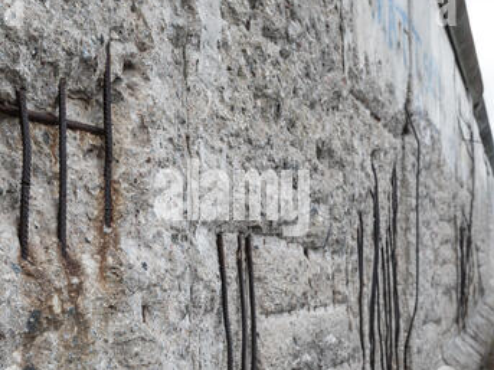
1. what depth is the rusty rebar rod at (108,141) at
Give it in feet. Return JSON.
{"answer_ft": 4.1}
